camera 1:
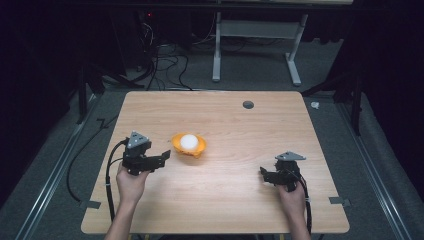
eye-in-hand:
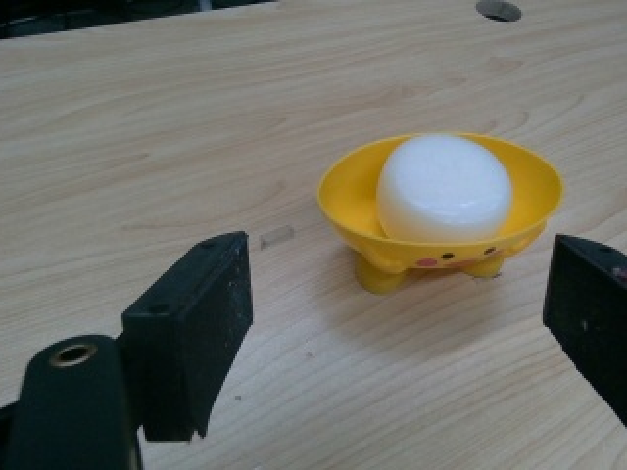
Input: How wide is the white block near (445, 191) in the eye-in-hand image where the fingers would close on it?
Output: For the white block near (445, 191) in the eye-in-hand image, the width is 6.5 cm.
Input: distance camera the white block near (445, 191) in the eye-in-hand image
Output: The photo places the white block near (445, 191) in the eye-in-hand image at a depth of 19.8 cm.
